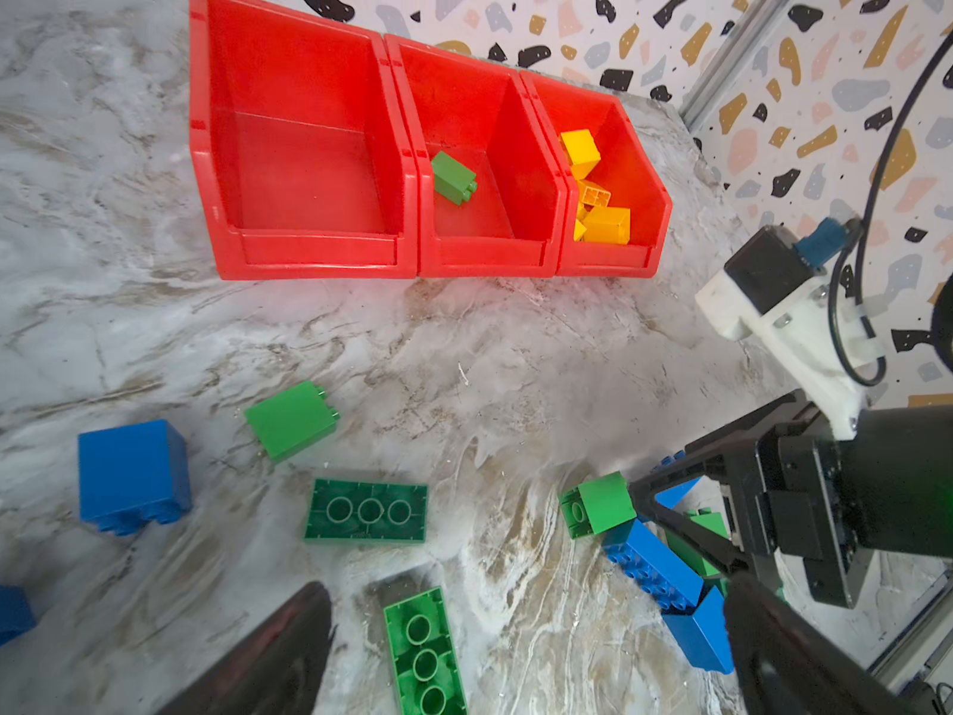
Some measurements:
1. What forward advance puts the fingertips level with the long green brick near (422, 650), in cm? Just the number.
6.8
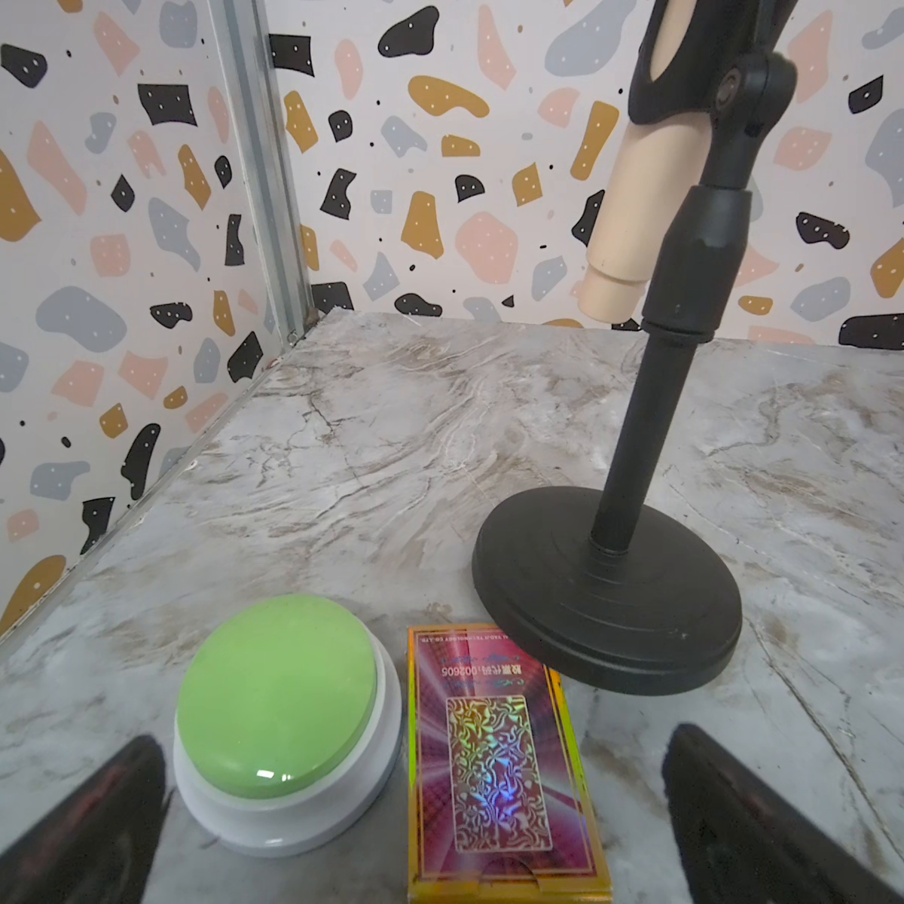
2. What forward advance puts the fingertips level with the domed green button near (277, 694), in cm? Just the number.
6.6
